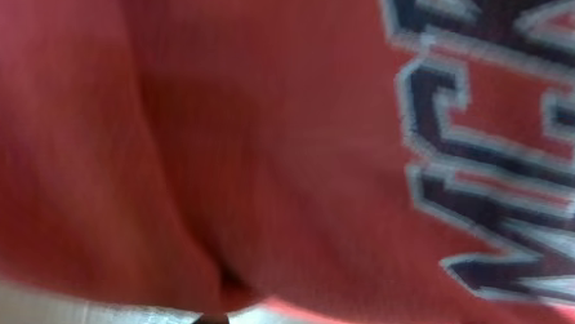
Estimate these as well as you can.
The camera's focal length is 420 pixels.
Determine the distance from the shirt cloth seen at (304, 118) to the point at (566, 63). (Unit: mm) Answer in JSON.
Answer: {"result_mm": 50}
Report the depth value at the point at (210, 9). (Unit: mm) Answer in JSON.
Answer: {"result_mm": 75}
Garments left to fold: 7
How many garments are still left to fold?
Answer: There are 7 garments left to fold.
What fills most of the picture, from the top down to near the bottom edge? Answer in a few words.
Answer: A piece of red fabric
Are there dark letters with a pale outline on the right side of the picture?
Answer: Yes, dark letters with a pale outline are on the right side.
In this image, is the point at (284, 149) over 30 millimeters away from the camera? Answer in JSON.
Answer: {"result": true}
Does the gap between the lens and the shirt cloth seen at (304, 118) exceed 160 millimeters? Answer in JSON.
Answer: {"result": false}
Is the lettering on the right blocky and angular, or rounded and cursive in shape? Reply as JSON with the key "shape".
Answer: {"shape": "blocky and angular"}
